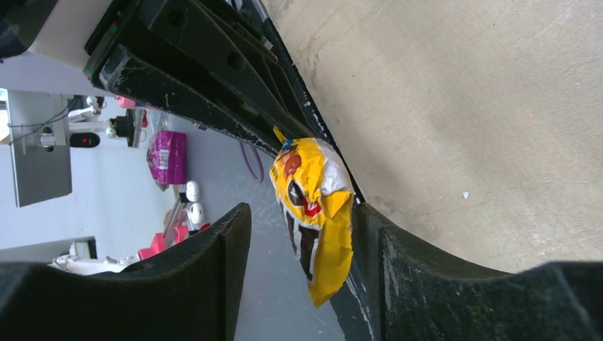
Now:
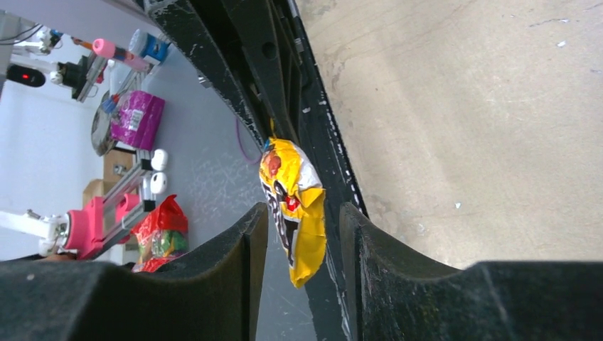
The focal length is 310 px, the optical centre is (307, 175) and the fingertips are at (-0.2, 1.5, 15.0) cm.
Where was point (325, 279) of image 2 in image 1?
[347, 295]
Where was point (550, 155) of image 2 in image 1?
[567, 111]
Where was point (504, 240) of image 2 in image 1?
[530, 231]
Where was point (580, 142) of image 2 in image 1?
out of view
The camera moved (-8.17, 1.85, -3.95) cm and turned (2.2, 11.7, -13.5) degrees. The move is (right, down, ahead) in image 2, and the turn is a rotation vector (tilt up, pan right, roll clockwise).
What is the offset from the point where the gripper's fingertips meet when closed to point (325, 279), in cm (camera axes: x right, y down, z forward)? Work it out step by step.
Match in image 1: (347, 295)
Lens distortion: small
Corrected for the turn = (347, 295) rotated by (-2.2, -11.7, 13.5) degrees = (253, 308)
Parallax in x = 253 - 325 = -72 px
Pixels from centre = 253 - 307 = -54 px
Depth = (focal length × move right - pixels from centre × move ahead) / parallax = (310 × (-8.17) - (-54) × (-3.95)) / (-72) = (-2532.7 - 213.3) / (-72) = -2746 / (-72) = 38.1 cm
Right of the camera = (x - centre x) × depth / focal length = (325 - 307) × 38.1 / 310 = 2.2 cm
Down from the camera = (y - centre y) × depth / focal length = (279 - 175) × 38.1 / 310 = 12.8 cm
From the fingertips = (right, down, depth) - fingertips = (2.2, 12.8, 38.1) - (-0.2, 1.5, 15.0) = (2.4, 11.3, 23.1) cm
Between the fingers? no
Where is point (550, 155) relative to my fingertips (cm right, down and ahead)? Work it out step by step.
Match in image 1: (567, 111)
Lens distortion: small
Corrected for the turn = (567, 111) rotated by (-2.2, -11.7, 13.5) degrees = (479, 178)
Parallax in x = 479 - 550 = -71 px
Pixels from centre = 479 - 307 = 172 px
Depth = (focal length × move right - pixels from centre × move ahead) / parallax = (310 × (-8.17) - 172 × (-3.95)) / (-71) = (-2532.7 - (-679.4)) / (-71) = -1853.3 / (-71) = 26.1 cm
Right of the camera ≈ 20.8 cm
Down from the camera ≈ -1.7 cm
From the fingertips = (right, down, depth) - fingertips = (20.8, -1.7, 26.1) - (-0.2, 1.5, 15.0) = (21.0, -3.2, 11.1) cm
Between the fingers? no
